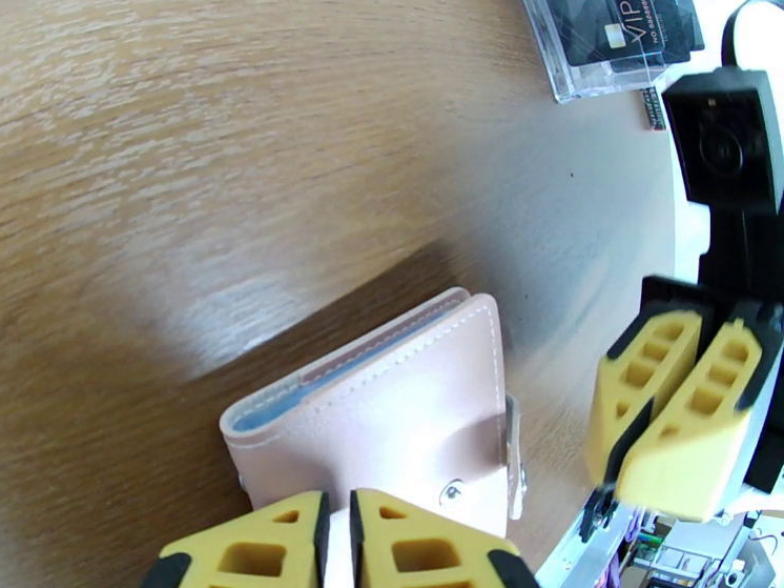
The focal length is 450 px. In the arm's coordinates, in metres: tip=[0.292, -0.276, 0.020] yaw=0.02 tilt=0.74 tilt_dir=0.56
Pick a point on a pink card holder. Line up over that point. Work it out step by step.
Pink card holder: pixel (399, 413)
Going straight down, the gripper lands at: (320, 473)
Gap right in the picture ≈ 0.013 m
Gap up in the picture ≈ 0.017 m
Picture right, in the arm's axes = (cos(yaw), sin(yaw)) = (cos(0.02), sin(0.02)) = (1.000, 0.020)
Picture up, in the arm's axes = (-sin(yaw), cos(yaw)) = (-0.020, 1.000)
Move = gap right × picture right + gap up × picture up = 0.013 × (1.000, 0.020) + 0.017 × (-0.020, 1.000) = (0.013, 0.017) m
Target = tip + move = (0.292, -0.276) + (0.013, 0.017) = (0.305, -0.259) m
Distance to move = √(0.013² + 0.017²) = 0.021 m
Lined up before moving (within 0.02 m)? 0.021 ≥ 0.02, so no
